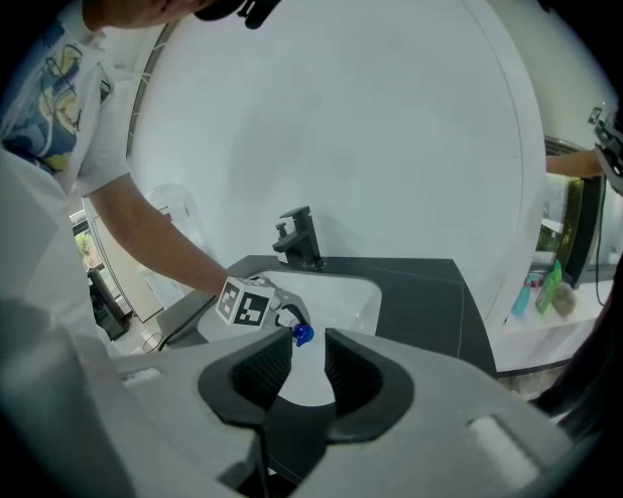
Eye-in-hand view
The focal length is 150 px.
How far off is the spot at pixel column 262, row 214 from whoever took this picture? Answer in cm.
56.2cm
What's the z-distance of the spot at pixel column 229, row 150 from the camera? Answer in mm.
503mm
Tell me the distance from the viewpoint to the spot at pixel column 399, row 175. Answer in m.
0.316m
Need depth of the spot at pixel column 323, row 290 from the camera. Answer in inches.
16.6in
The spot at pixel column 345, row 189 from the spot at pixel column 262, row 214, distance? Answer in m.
0.328m
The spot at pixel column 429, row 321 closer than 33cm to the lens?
Yep
